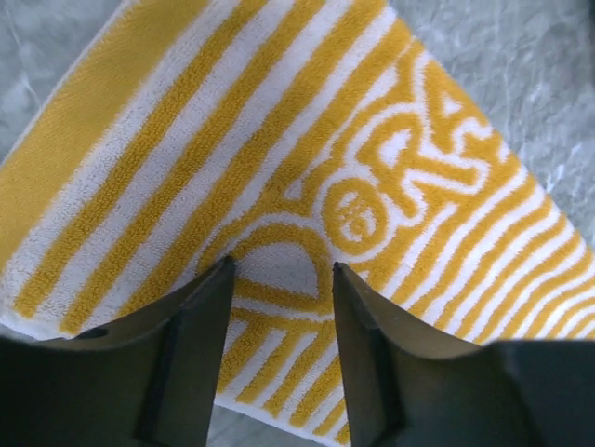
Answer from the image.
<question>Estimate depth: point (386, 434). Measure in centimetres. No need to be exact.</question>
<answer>7 cm.</answer>
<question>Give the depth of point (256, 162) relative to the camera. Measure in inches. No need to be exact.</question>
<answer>I'd say 6 in.</answer>
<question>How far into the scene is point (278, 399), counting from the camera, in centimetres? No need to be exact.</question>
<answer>Around 18 cm.</answer>
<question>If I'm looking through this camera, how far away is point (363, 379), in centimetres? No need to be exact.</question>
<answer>Point (363, 379) sits about 8 cm away.</answer>
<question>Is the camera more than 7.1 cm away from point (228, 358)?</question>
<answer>yep</answer>
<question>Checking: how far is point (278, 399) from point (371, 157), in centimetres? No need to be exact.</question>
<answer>That's roughly 12 cm.</answer>
